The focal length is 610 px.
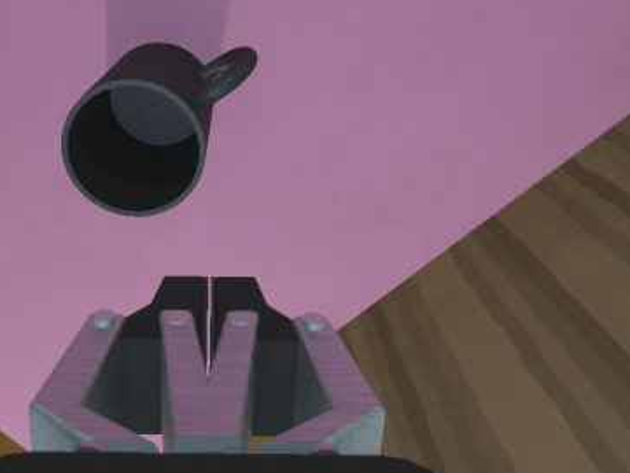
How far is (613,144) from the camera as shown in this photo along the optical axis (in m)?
0.899

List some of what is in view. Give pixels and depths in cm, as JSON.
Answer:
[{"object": "mug", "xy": [146, 130], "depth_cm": 38.4}]

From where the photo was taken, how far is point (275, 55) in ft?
1.234

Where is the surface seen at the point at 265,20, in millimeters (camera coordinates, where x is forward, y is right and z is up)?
(365, -31, 135)

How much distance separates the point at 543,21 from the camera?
0.388 meters

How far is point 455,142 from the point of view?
1.372 ft

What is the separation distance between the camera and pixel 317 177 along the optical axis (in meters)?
0.418

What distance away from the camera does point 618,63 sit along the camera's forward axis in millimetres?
407

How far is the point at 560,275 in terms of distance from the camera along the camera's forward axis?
0.801m

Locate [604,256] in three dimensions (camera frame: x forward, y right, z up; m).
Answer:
(0.777, 0.332, -0.019)

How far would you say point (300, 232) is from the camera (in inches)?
17.13
